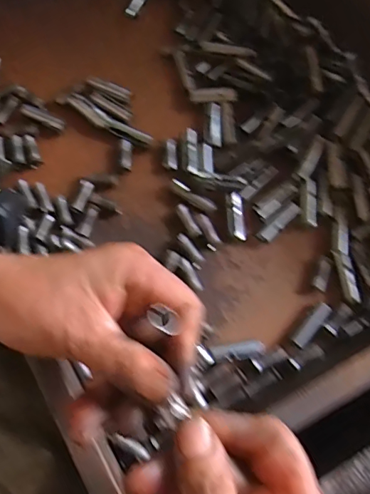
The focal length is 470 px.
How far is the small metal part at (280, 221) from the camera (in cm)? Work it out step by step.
Endpoints: (258, 240), (297, 205)
Real size ≈ 4.1 cm
Size in pixels = √((297 - 258)² + (240 - 205)²) = 52 px
Distance = focal length · real size / size in pixels = 470 · 4.1 / 52 = 37.1 cm
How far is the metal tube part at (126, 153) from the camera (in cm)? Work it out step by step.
Endpoints: (126, 139), (125, 172)
Real size ≈ 2.6 cm
Size in pixels = √((126 - 125)² + (172 - 139)²) = 33 px
Distance = focal length · real size / size in pixels = 470 · 2.6 / 33 = 37.0 cm
